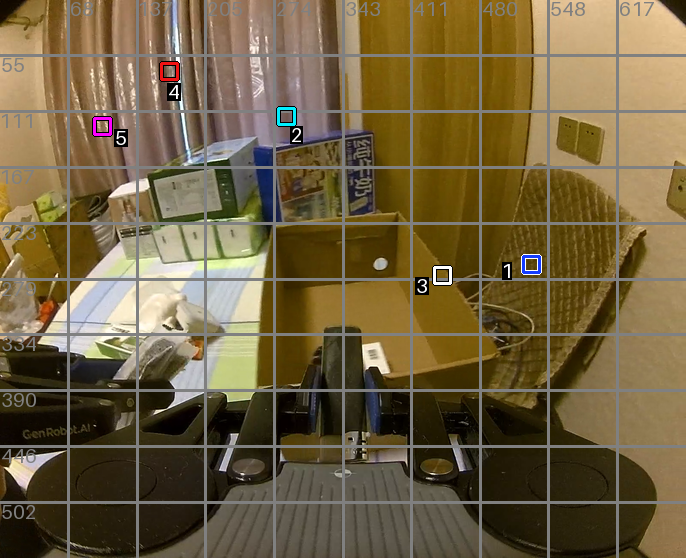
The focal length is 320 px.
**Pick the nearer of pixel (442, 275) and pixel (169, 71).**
pixel (442, 275)

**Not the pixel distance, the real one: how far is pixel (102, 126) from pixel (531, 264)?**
~209.2 cm

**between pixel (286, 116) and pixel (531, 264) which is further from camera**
pixel (286, 116)

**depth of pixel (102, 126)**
~123.8 cm

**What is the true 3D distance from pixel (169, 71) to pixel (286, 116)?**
~69.5 cm

